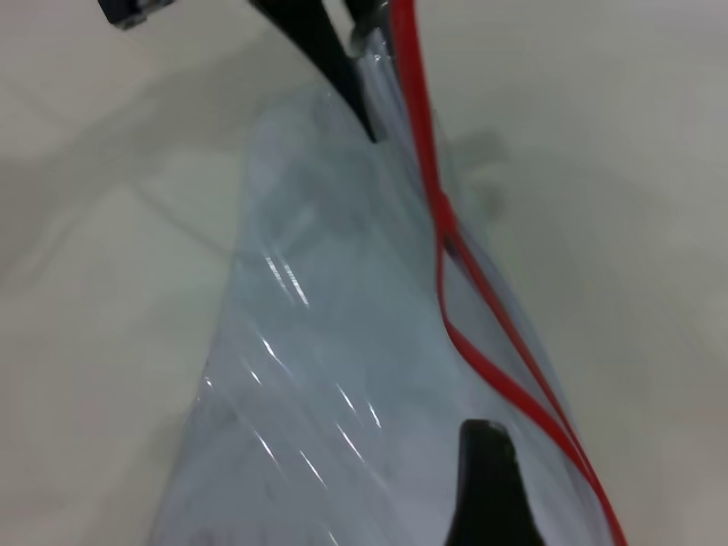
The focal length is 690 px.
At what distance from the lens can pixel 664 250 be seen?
366 millimetres

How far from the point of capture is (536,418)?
0.336 metres

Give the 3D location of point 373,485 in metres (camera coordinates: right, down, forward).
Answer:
(0.008, 0.099, 0.333)

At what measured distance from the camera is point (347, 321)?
1.233ft

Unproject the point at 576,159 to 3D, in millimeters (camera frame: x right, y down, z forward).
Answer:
(126, -69, 402)

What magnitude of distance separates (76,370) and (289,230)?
14.4 centimetres

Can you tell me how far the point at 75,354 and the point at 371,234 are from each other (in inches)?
7.19

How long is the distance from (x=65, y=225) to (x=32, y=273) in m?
0.036

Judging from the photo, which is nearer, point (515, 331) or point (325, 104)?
point (515, 331)

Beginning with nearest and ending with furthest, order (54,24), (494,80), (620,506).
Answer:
(620,506) < (494,80) < (54,24)

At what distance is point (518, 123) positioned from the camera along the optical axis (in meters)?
0.421

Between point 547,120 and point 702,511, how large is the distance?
231 millimetres

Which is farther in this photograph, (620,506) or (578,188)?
(578,188)

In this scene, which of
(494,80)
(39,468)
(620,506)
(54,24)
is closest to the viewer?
(620,506)

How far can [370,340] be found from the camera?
1.208ft

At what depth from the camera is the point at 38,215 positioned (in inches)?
17.83

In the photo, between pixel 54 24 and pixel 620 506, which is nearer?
pixel 620 506

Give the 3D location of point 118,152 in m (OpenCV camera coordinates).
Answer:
(-0.160, -0.084, 0.466)

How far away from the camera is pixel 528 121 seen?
0.421m

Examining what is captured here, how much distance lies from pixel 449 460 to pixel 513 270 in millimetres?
109

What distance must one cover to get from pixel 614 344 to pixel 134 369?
0.256 m

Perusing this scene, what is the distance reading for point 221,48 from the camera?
0.493m

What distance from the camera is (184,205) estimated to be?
0.436 m
